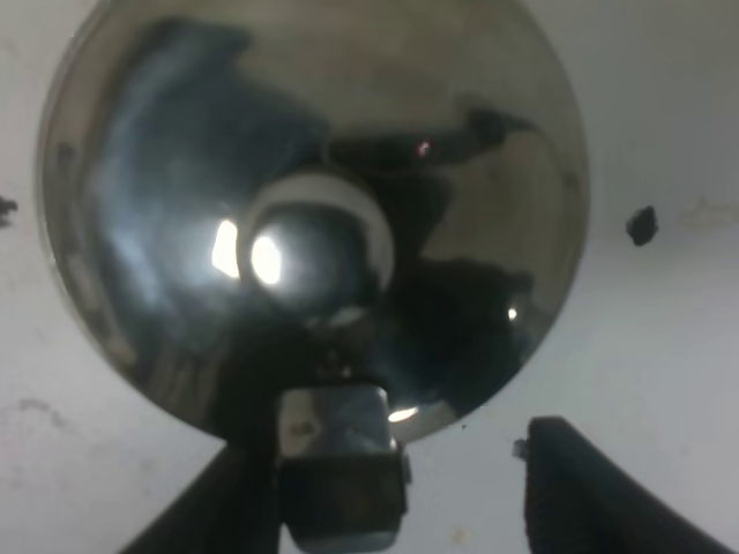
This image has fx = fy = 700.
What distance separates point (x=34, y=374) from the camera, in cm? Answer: I'd estimate 19.8cm.
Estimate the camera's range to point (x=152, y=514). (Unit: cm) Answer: Depth: 20.7cm.
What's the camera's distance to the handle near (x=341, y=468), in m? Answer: Somewhere near 0.102m.
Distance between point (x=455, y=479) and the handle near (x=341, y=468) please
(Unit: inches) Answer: They're about 4.2in apart.
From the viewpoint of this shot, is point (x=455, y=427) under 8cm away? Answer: No.
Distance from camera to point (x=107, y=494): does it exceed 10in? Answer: No.
